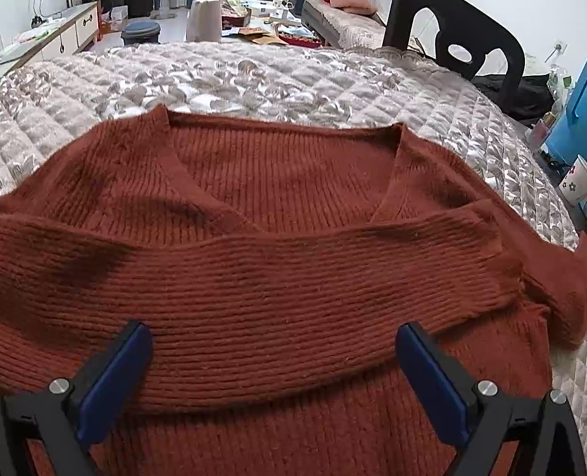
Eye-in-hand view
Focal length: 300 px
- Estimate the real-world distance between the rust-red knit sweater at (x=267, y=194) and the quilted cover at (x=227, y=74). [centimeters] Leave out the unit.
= 17.9
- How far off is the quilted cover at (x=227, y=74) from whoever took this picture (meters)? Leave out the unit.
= 0.265
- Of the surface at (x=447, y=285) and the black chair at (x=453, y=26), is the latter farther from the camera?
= Yep.
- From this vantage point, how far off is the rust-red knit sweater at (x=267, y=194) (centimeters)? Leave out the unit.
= 17.0
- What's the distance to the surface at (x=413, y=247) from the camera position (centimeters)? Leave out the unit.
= 15.9
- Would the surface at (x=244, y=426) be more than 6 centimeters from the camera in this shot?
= Yep.
